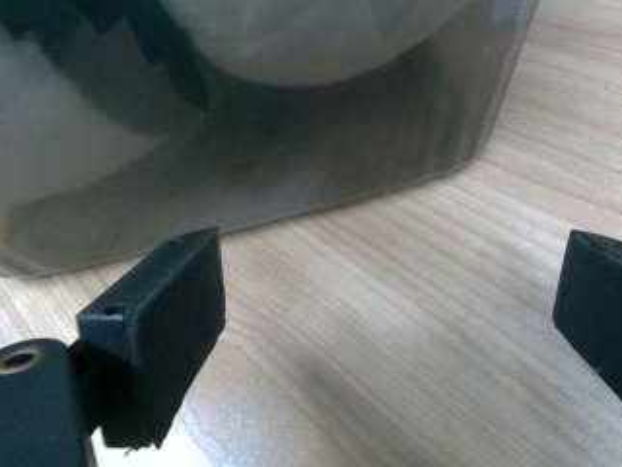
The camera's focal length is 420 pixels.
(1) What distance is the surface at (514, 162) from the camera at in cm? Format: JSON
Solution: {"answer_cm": 15.1}
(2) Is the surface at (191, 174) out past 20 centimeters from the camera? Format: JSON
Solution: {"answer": false}
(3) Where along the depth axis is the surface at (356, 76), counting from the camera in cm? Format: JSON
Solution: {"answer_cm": 10.2}
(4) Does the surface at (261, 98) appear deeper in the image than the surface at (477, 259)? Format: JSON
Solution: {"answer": false}
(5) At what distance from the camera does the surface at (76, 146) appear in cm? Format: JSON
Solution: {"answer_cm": 10.6}
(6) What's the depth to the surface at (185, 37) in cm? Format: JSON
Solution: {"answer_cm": 8.7}
